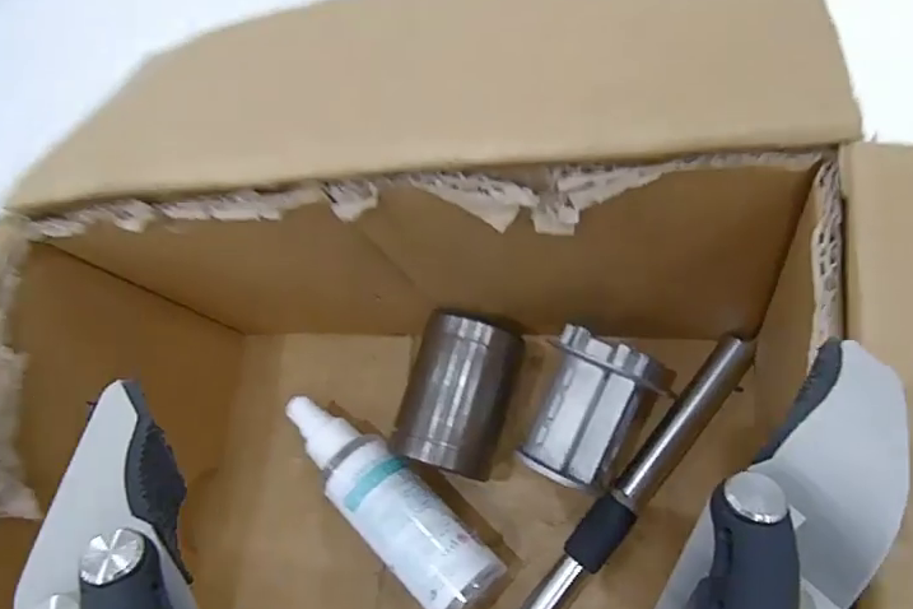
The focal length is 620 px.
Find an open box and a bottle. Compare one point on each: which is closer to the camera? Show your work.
Open box: at (424, 54), depth ≈ 20.3 cm
Bottle: at (403, 512), depth ≈ 27.3 cm
Comparison: 20.3 < 27.3
Closer: open box
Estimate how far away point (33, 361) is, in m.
0.254
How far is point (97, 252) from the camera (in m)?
0.262
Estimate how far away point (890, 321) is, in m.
0.128
